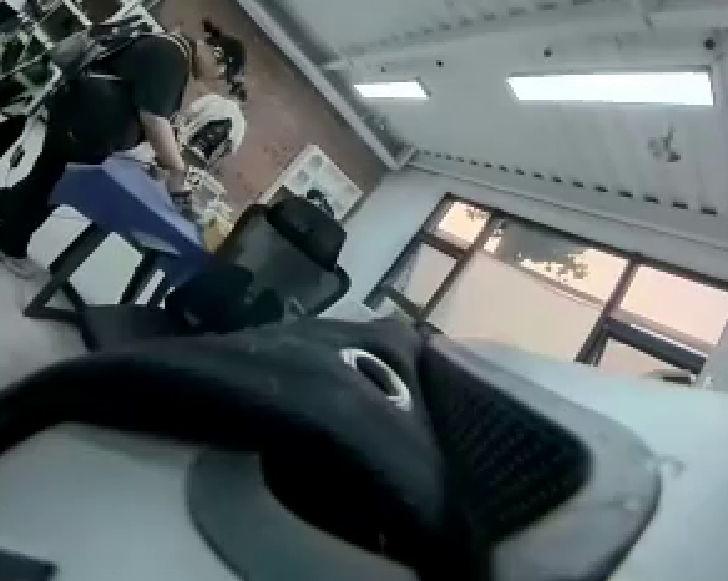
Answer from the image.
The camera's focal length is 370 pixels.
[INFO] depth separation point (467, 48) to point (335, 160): 2.7m
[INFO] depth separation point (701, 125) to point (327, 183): 3.4m
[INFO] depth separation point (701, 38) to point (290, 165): 3.6m
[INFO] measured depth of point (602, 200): 3.1m
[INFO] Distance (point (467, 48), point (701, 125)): 1.8m
